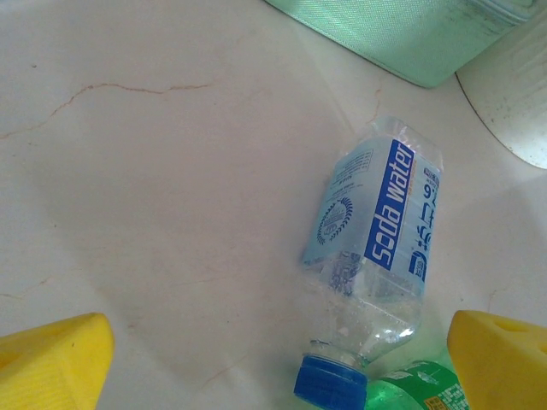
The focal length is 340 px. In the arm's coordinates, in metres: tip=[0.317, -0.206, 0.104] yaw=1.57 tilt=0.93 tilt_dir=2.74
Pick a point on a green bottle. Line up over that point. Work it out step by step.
Green bottle: pixel (426, 384)
Going straight down, the gripper lands at: (199, 335)
Error right in the picture ~ 0.099 m
Error up in the picture ~ -0.024 m
Picture right, in the arm's axes = (cos(yaw), sin(yaw)) = (cos(1.57), sin(1.57)) = (0.001, 1.000)
Picture up, in the arm's axes = (-sin(yaw), cos(yaw)) = (-1.000, 0.001)
Move = error right * picture right + error up * picture up = 0.099 * (0.001, 1.000) + (-0.024) * (-1.000, 0.001) = (0.024, 0.099) m
Target = tip + move = (0.317, -0.206) + (0.024, 0.099) = (0.341, -0.107) m
Length of the move = sqrt(0.024**2 + 0.099**2) = 0.102 m
Lined up already (within 0.02 m)? 0.102 >= 0.02, so no
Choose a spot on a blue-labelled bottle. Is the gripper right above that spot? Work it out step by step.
Blue-labelled bottle: pixel (367, 251)
Going straight down, the gripper lands at: (199, 335)
Error right in the picture ~ 0.061 m
Error up in the picture ~ 0.035 m
Picture right, in the arm's axes = (cos(yaw), sin(yaw)) = (cos(1.57), sin(1.57)) = (0.001, 1.000)
Picture up, in the arm's axes = (-sin(yaw), cos(yaw)) = (-1.000, 0.001)
Move = error right * picture right + error up * picture up = 0.061 * (0.001, 1.000) + 0.035 * (-1.000, 0.001) = (-0.035, 0.061) m
Target = tip + move = (0.317, -0.206) + (-0.035, 0.061) = (0.282, -0.145) m
Length of the move = sqrt((-0.035)**2 + 0.061**2) = 0.070 m
Lined up (within 0.02 m)? 0.070 >= 0.02, so no
